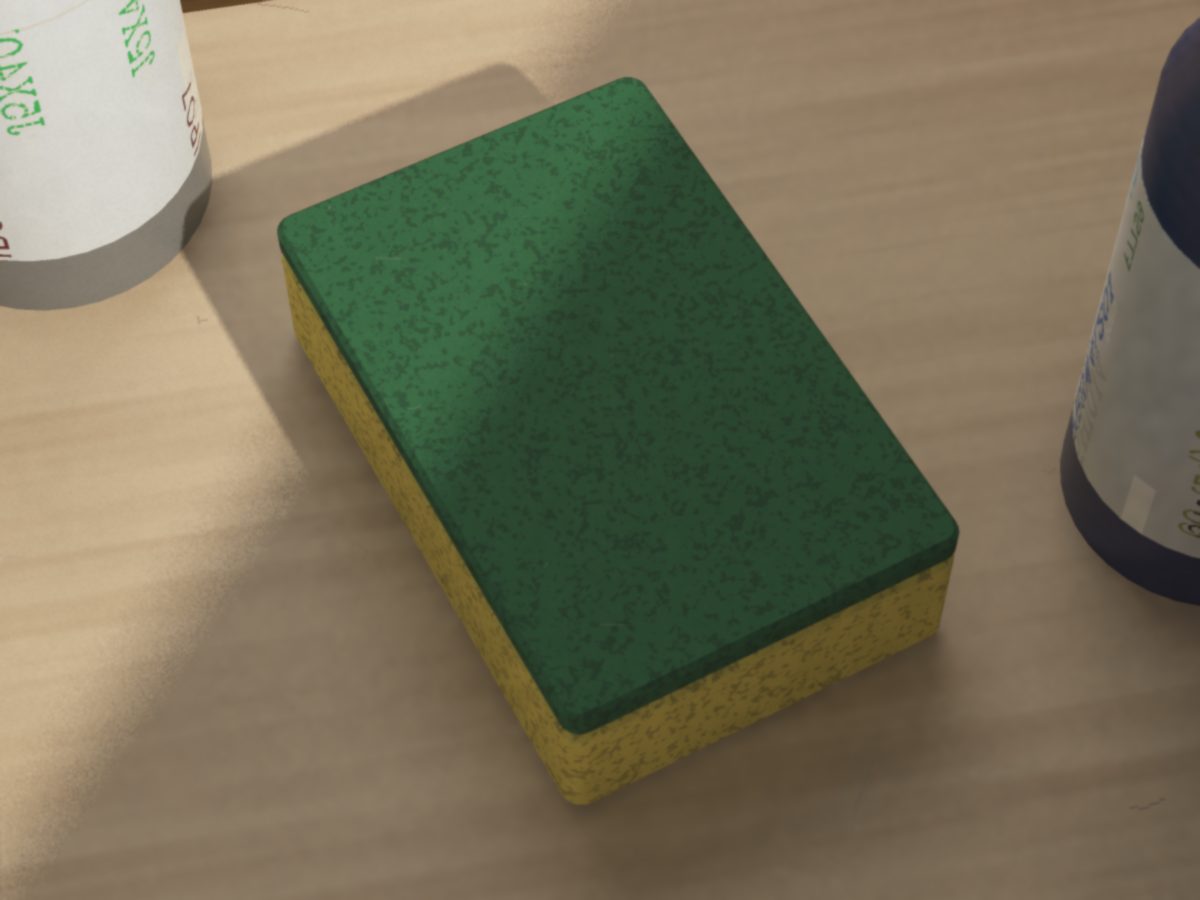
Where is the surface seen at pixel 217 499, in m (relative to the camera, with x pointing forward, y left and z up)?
(0.457, 0.066, -0.009)

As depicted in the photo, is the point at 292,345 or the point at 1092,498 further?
the point at 292,345

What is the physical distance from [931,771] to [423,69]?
17.2cm

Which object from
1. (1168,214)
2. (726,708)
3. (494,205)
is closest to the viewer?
(1168,214)

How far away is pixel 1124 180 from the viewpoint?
494 millimetres

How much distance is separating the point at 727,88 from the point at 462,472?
0.395 ft

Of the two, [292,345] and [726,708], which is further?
[292,345]

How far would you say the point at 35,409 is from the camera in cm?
46.7

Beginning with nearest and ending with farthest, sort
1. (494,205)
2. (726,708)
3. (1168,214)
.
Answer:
(1168,214), (726,708), (494,205)

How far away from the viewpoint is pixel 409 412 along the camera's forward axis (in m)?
0.428

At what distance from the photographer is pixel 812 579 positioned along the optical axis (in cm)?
41.1

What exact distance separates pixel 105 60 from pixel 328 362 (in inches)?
2.48

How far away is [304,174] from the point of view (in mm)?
495

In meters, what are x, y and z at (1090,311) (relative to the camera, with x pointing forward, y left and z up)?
(0.478, -0.088, 0.025)

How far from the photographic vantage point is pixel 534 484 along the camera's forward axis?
1.381ft

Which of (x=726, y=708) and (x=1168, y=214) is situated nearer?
(x=1168, y=214)

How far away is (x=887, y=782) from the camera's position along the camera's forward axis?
0.428 m

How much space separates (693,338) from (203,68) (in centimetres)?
13.0

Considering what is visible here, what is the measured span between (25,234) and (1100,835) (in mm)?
208

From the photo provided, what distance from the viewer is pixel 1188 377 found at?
0.398 m

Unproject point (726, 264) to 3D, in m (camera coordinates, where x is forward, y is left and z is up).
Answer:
(0.444, -0.021, 0.031)

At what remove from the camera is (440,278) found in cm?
44.3

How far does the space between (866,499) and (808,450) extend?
0.042 ft
